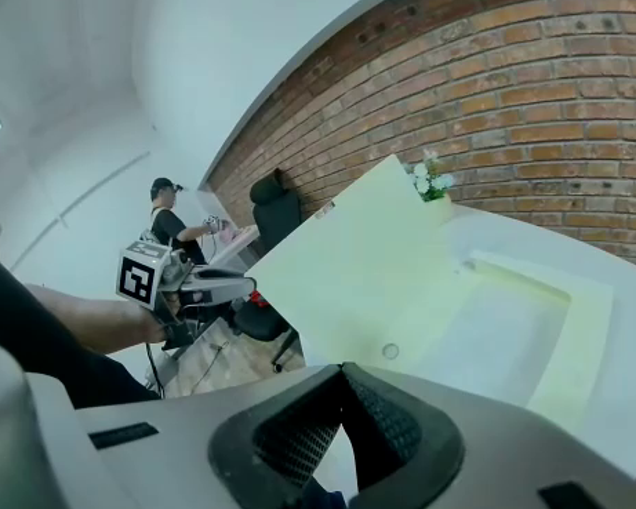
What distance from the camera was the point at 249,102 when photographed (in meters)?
0.900

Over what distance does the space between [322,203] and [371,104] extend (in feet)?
2.152

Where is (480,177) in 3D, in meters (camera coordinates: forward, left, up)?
(0.583, -0.560, 0.280)

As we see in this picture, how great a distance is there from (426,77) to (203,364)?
9.307 ft

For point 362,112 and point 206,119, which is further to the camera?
point 206,119

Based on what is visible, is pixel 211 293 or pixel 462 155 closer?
pixel 211 293

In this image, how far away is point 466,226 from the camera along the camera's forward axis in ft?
1.543

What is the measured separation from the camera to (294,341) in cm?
155.9

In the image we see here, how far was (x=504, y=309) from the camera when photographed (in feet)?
0.828

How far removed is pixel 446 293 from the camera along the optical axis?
349 mm

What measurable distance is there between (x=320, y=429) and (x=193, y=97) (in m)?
1.766

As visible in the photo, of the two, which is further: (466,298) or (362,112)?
(362,112)

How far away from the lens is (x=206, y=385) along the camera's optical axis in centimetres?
172.1

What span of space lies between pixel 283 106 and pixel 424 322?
114.6 cm

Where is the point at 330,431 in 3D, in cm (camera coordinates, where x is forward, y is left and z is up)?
(8.9, -0.4, -9.2)

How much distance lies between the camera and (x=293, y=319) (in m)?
0.317

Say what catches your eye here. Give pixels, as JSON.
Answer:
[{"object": "lifted cover", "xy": [362, 271]}]

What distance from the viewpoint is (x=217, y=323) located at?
2.631m
